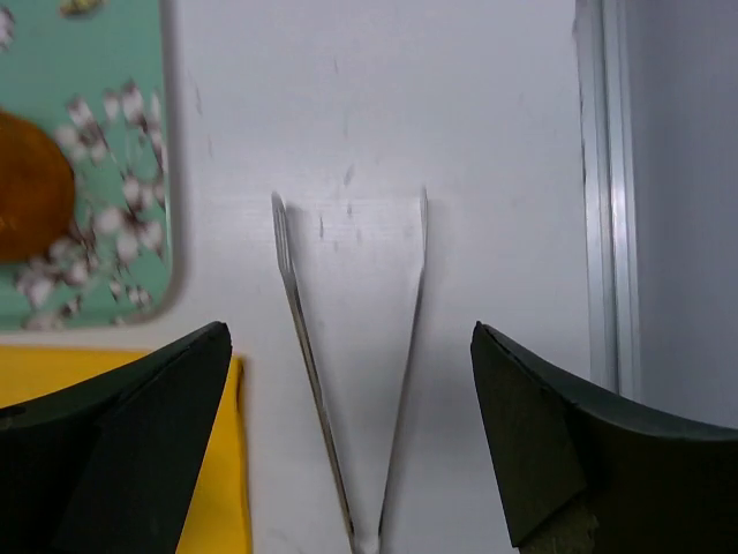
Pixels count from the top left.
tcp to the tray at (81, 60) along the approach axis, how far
about 258 millimetres
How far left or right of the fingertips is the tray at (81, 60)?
211 millimetres left
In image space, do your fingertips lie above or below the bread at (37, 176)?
below
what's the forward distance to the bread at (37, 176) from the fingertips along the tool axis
about 166 millimetres
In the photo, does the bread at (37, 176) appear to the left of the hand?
yes
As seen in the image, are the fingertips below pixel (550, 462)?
no
